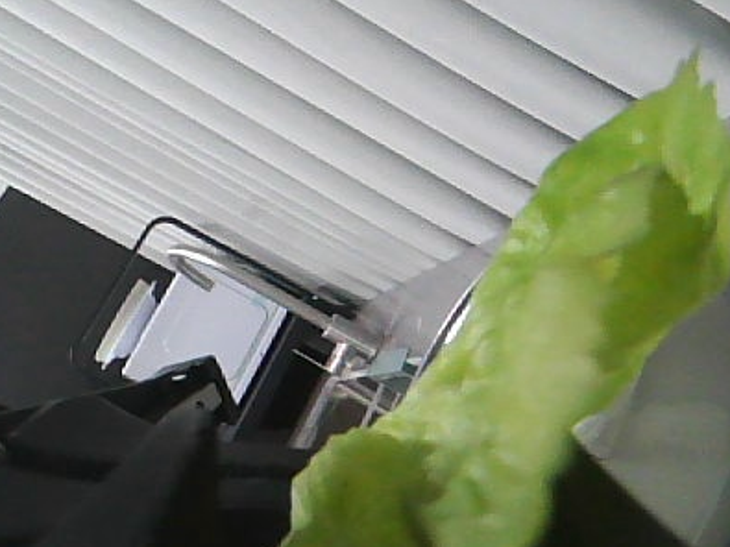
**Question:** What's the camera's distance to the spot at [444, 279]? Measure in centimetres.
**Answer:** It's 137.0 centimetres away.

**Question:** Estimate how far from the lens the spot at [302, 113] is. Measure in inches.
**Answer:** It's 44.7 inches away.

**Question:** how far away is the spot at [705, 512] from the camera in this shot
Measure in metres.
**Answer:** It's about 0.440 metres away.

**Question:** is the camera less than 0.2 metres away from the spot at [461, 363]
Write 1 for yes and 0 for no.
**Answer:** 1

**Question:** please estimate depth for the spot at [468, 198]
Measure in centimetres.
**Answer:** About 117.3 centimetres.

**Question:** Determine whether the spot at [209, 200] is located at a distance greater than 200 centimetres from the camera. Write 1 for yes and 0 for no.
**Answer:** 0

